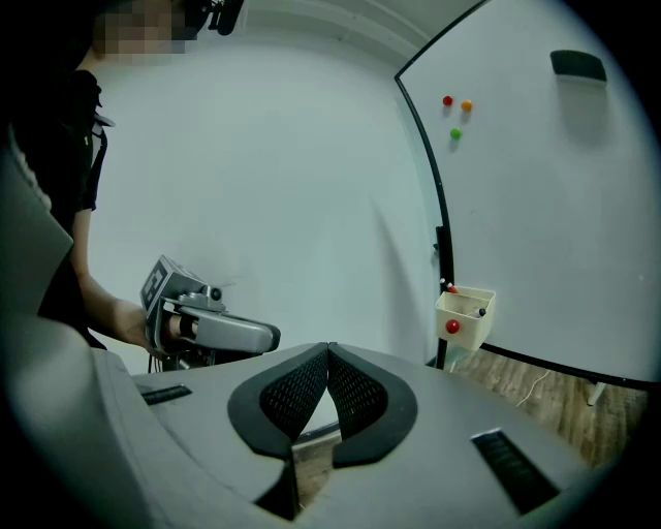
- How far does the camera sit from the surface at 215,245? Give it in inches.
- Somewhere near 20.8 in.
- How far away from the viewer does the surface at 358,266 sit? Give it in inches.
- That's 30.3 in.
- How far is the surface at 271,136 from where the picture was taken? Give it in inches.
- Its depth is about 23.7 in.
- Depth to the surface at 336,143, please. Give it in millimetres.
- Somewhere near 730 mm.
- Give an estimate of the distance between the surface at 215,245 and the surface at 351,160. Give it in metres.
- Somewhere around 0.783 m.
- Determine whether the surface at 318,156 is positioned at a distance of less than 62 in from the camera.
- yes
